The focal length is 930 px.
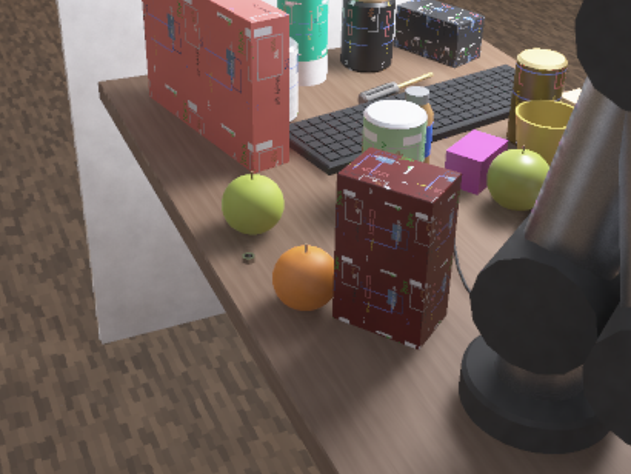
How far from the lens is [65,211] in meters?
2.334

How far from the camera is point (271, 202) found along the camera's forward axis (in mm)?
1013

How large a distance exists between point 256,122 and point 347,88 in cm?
30.1

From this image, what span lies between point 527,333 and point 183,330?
1.307 m

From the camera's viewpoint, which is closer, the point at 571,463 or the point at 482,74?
the point at 571,463

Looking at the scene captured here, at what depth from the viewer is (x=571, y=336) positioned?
2.305ft

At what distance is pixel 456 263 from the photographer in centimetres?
99.8

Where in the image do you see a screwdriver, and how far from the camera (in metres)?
(388, 90), 1.345 metres

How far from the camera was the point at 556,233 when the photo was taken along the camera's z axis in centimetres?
69.0

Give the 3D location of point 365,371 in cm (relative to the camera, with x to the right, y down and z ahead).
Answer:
(4.6, 12.3, 85.5)

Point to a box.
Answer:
(394,245)

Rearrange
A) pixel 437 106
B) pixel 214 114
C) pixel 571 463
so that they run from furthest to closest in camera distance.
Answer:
1. pixel 437 106
2. pixel 214 114
3. pixel 571 463

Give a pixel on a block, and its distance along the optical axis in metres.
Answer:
(474, 159), 1.108 metres

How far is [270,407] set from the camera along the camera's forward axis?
176.2cm

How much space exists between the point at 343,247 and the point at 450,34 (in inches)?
27.03

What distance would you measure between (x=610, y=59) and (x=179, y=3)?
2.371 feet

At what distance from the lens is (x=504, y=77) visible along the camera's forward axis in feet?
4.576

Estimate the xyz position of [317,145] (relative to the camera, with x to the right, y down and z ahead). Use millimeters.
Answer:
(3, -118, 1194)

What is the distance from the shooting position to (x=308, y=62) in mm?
1372

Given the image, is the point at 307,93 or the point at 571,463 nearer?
the point at 571,463
